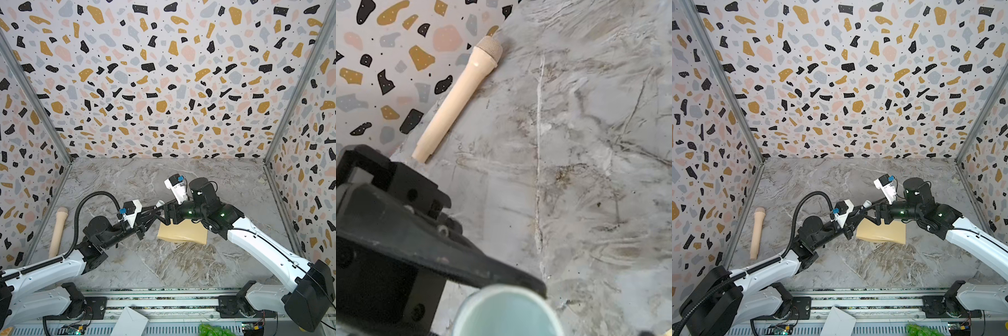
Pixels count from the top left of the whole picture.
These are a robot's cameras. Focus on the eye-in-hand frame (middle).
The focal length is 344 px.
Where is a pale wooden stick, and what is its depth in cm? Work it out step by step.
Location: (457, 97)
Edges: (412, 157), (498, 40)
Size in the image = √((498 - 412)² + (157 - 40)²) = 145 px
Actual size ≈ 23.6 cm
Distance from the camera = focal length × actual size / size in the image = 344 × 23.6 / 145 = 56.0 cm
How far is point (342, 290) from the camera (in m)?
0.135
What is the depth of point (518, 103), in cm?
53.1
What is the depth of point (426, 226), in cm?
12.6
